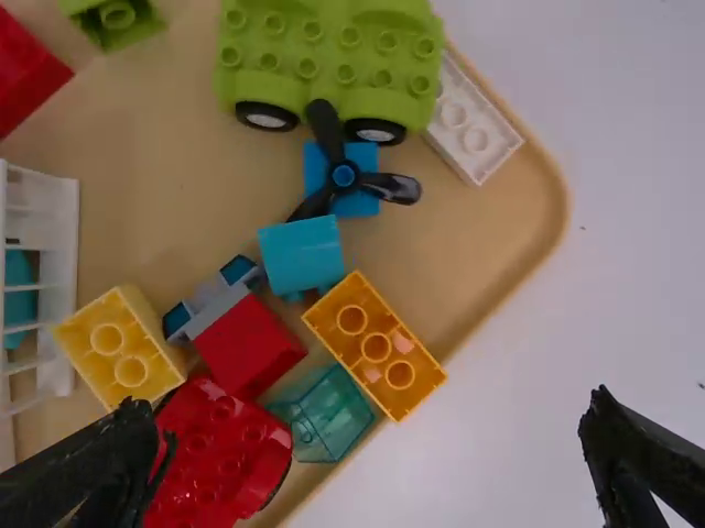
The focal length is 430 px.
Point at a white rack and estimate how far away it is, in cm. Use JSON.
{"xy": [62, 282], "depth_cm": 18.8}
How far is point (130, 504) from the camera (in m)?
0.085
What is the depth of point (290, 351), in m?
0.179
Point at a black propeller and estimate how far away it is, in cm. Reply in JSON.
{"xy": [343, 175], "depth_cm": 17.9}
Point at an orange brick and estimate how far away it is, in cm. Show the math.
Pixel: (376, 344)
Edge pixels: (327, 293), (422, 399)
Size in the image = √((422 − 327)² + (399 − 293)²) = 142 px
True size ≈ 6.4 cm
Distance = focal length × true size ÷ size in the image = 430 × 6.4 ÷ 142 = 19.4 cm
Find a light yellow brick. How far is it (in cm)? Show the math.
Pixel: (118, 350)
Edge pixels: (91, 303), (154, 399)
Size in the image = √((154 − 91)² + (399 − 303)²) = 115 px
True size ≈ 4.7 cm
Distance = focal length × true size ÷ size in the image = 430 × 4.7 ÷ 115 = 17.6 cm
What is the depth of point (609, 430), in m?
0.085
